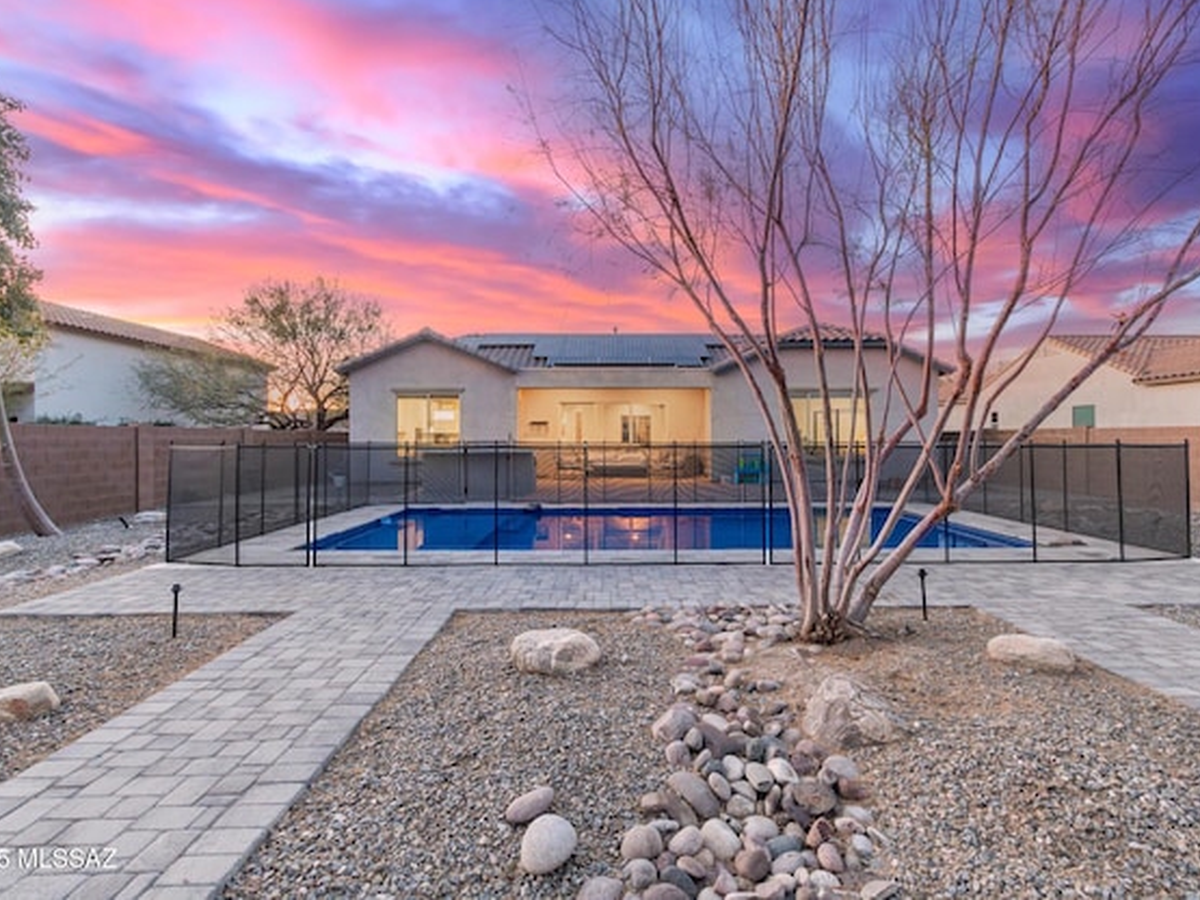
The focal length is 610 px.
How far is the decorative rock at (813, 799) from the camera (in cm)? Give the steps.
Opposite edges: (789, 786), (837, 806)
Actual size ≈ 21.5 cm
Apparent size = sqrt((837 - 789)^2 + (806 - 786)^2) = 52 px
Depth = focal length * actual size / apparent size = 610 * 21.5 / 52 = 252.2 cm
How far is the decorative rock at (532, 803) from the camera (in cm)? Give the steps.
Opposite edges: (504, 818), (554, 790)
Actual size ≈ 22.9 cm
Apparent size = sqrt((554 - 504)^2 + (818 - 790)^2) = 57 px
Depth = focal length * actual size / apparent size = 610 * 22.9 / 57 = 245.1 cm
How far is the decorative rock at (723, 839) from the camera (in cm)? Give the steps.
Opposite edges: (704, 822), (736, 855)
Actual size ≈ 17.5 cm
Apparent size = sqrt((736 - 704)^2 + (855 - 822)^2) = 46 px
Depth = focal length * actual size / apparent size = 610 * 17.5 / 46 = 232.1 cm
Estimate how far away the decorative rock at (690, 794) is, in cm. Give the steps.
Opposite edges: (672, 773), (718, 816)
Actual size ≈ 26.4 cm
Apparent size = sqrt((718 - 672)^2 + (816 - 773)^2) = 63 px
Depth = focal length * actual size / apparent size = 610 * 26.4 / 63 = 255.6 cm
